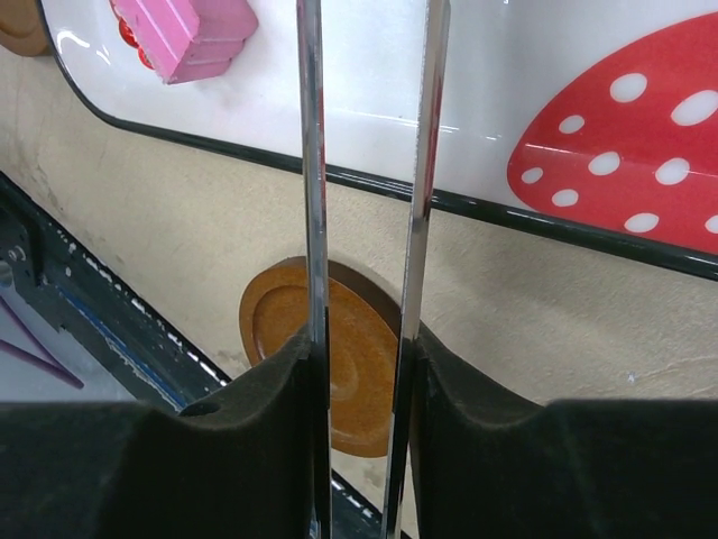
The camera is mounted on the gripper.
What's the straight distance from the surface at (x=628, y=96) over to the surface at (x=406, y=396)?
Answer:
3.8 inches.
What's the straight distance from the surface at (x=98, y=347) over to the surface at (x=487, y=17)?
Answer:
15.2 inches.
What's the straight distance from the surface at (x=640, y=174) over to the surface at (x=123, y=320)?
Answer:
13.5 inches.
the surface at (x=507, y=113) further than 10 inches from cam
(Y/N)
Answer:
N.
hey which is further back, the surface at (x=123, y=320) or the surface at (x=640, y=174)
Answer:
The surface at (x=123, y=320).
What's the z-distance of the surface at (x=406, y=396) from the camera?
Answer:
3.9 inches.
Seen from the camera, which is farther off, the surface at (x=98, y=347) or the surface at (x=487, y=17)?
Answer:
The surface at (x=98, y=347).
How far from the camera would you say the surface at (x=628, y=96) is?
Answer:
4.5 inches.
